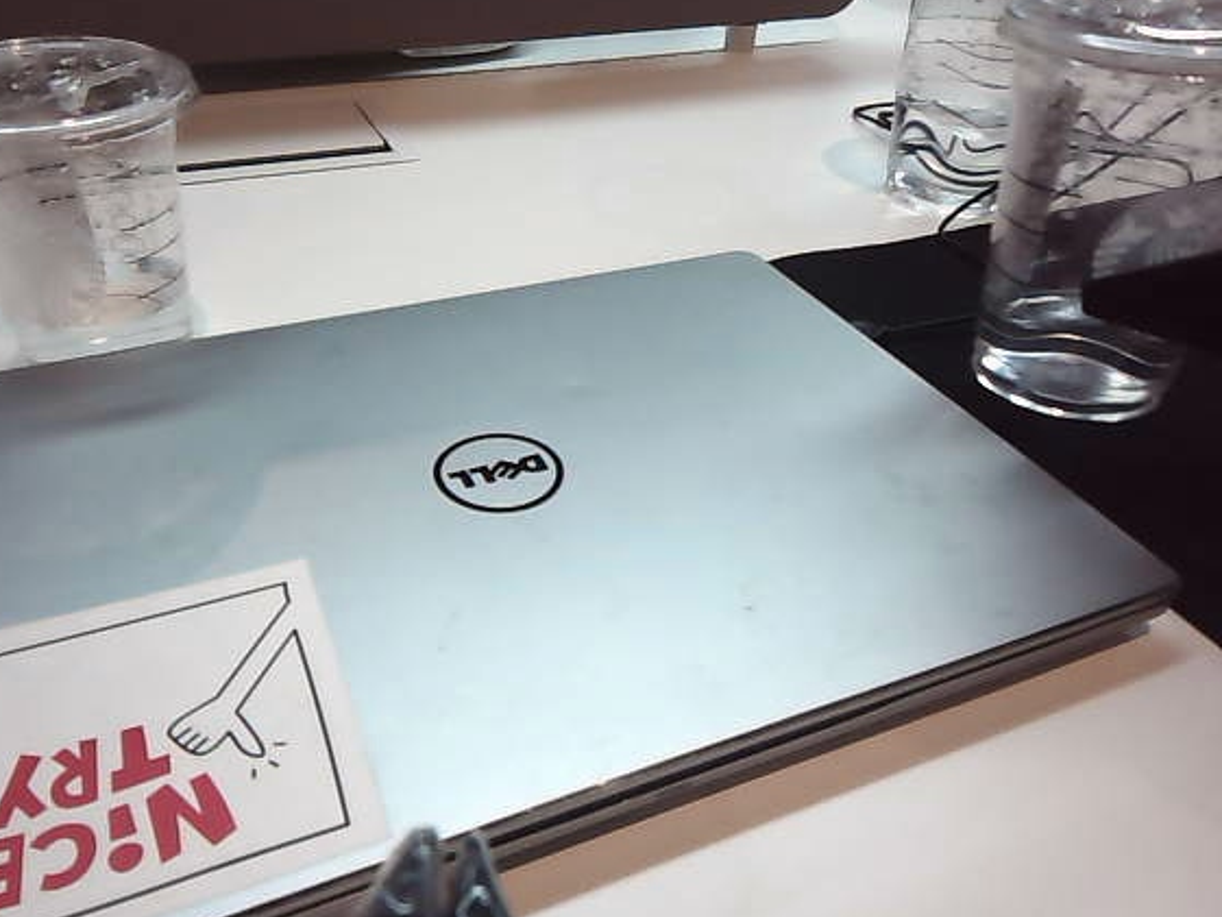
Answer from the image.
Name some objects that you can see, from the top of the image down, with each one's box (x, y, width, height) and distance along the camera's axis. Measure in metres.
1. black cable: [852, 102, 43, 31], 0.653 m
2. black mat: [775, 227, 447, 416], 0.340 m

